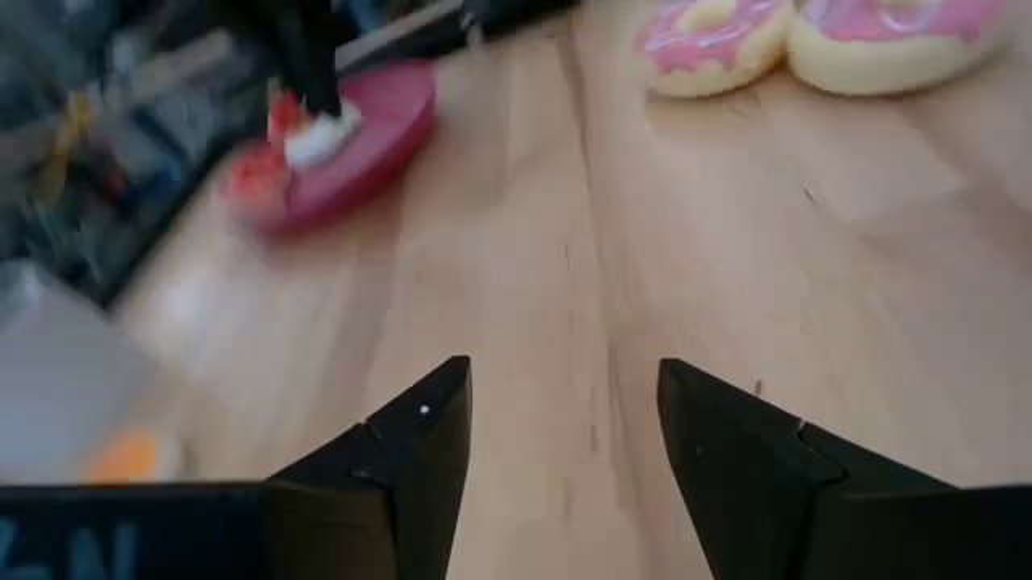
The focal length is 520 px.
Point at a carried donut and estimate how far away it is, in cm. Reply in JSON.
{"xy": [711, 42], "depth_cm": 25.9}
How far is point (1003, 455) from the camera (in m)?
0.128
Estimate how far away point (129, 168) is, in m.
2.595
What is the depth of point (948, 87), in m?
0.215
